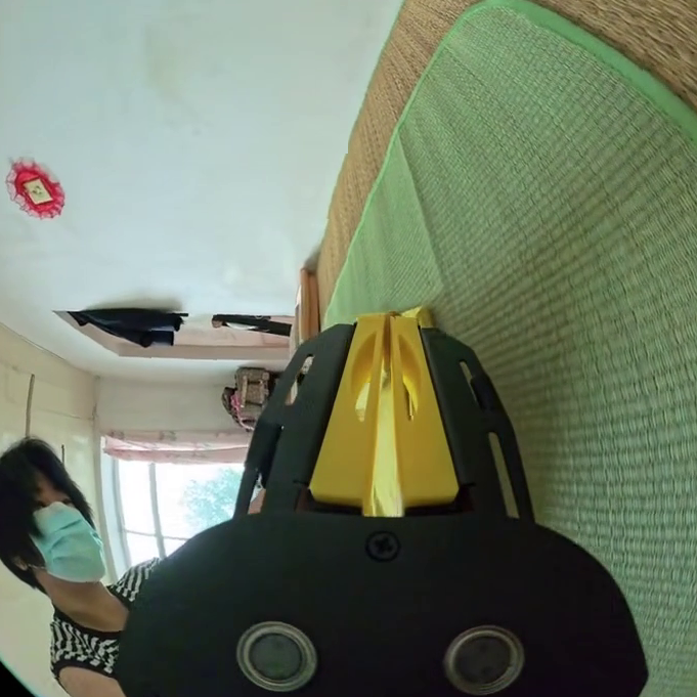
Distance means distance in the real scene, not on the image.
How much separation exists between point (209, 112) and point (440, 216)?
763mm

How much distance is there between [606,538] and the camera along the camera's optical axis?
0.096 meters

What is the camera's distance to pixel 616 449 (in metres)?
0.102

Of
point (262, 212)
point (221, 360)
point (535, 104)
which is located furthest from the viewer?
point (221, 360)

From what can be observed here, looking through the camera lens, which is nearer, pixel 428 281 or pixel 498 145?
pixel 498 145

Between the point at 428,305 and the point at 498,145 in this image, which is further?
the point at 428,305

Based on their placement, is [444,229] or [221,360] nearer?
[444,229]

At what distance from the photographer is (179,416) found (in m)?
3.673

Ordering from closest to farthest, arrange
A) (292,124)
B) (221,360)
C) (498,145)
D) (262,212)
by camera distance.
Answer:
(498,145) < (292,124) < (262,212) < (221,360)

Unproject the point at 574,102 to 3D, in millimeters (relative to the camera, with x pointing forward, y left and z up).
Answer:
(101, -139, 154)

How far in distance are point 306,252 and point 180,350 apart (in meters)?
2.269

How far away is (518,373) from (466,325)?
7.4 cm

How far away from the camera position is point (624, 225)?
0.306 feet

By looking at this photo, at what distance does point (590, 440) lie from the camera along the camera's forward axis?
11.9cm

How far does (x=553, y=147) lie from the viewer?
0.129 meters

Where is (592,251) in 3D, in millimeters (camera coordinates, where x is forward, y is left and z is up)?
(116, -133, 52)

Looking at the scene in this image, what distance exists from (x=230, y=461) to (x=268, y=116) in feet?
13.123

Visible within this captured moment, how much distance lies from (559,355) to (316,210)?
104.1cm

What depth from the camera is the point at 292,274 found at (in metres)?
1.448

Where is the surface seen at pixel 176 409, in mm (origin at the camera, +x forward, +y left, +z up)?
(3681, 2436, -887)

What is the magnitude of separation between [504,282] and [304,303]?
3.782 feet

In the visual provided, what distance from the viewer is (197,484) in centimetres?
383.7

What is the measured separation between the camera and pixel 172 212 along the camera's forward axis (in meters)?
0.934
